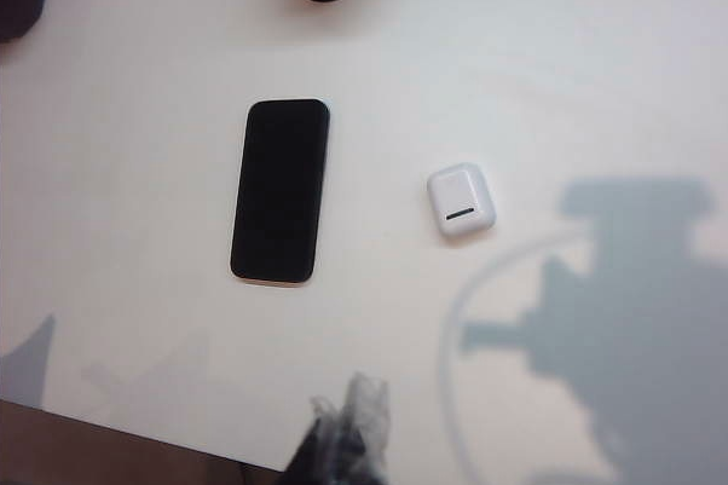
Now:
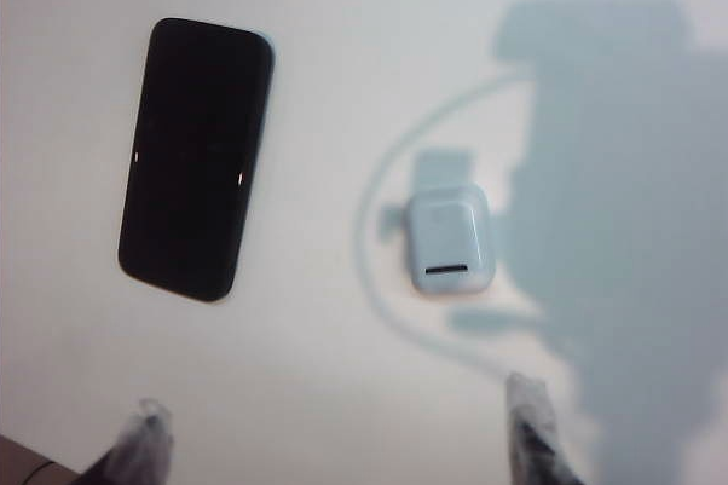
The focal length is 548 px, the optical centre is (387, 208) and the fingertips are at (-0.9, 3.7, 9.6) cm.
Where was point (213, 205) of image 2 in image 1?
[296, 215]
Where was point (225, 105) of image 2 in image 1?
[300, 148]
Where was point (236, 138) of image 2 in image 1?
[309, 168]
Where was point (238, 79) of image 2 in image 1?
[308, 130]
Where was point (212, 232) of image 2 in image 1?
[297, 233]
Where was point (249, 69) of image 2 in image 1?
[314, 124]
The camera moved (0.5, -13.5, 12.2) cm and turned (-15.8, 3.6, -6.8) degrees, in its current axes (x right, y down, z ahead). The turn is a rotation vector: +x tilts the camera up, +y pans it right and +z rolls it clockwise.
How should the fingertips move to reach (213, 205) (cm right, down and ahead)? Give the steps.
Match in image 1: (296, 215)
Lens distortion: small
Without the rotation = (296, 215) rotated by (15.8, -3.6, 6.8) degrees = (265, 46)
Disparity in y = 46 - 205 = -159 px
Pixels from centre = 46 - 208 = -162 px
Depth = (focal length * move down - pixels from centre * move ahead) / disparity = (548 * (-13.5) - (-162) * 12.2) / (-159) = (-7398 - (-1976.4)) / (-159) = -5421.6 / (-159) = 34.1 cm
Right of the camera = (x - centre x) * depth / focal length = (213 - 387) * 34.1 / 548 = -10.8 cm
Down from the camera = (y - centre y) * depth / focal length = (205 - 208) * 34.1 / 548 = -0.2 cm
Offset = (right, down, depth) - fingertips = (-10.8, -0.2, 34.1) - (-0.9, 3.7, 9.6) = (-9.9, -3.9, 24.5) cm
Is that point where the fingertips would close? no
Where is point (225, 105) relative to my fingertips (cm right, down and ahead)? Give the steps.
Match in image 1: (300, 148)
Lens distortion: small
Without the rotation = (300, 148) rotated by (15.8, -3.6, 6.8) degrees = (274, -29)
Disparity in y = -29 - 105 = -134 px
Pixels from centre = -29 - 208 = -237 px
Depth = (focal length * move down - pixels from centre * move ahead) / disparity = (548 * (-13.5) - (-237) * 12.2) / (-134) = (-7398 - (-2891.4)) / (-134) = -4506.6 / (-134) = 33.6 cm
Right of the camera = (x - centre x) * depth / focal length = (225 - 387) * 33.6 / 548 = -9.9 cm
Down from the camera = (y - centre y) * depth / focal length = (105 - 208) * 33.6 / 548 = -6.3 cm
Offset = (right, down, depth) - fingertips = (-9.9, -6.3, 33.6) - (-0.9, 3.7, 9.6) = (-9.0, -10.0, 24.0) cm
Is that point where the fingertips would close? no
